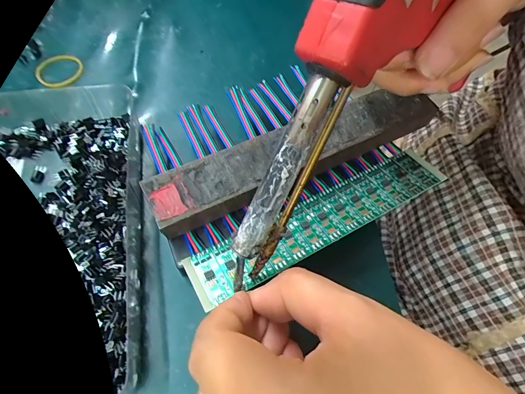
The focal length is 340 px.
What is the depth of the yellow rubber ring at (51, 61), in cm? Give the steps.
Edge pixels: (34, 75), (83, 66)
True span ~ 3.9 cm
Span in pixels = sqrt((83 - 34)**2 + (75 - 66)**2) = 50 px
Depth = focal length * true span / span in pixels = 340 * 3.9 / 50 = 26.5 cm
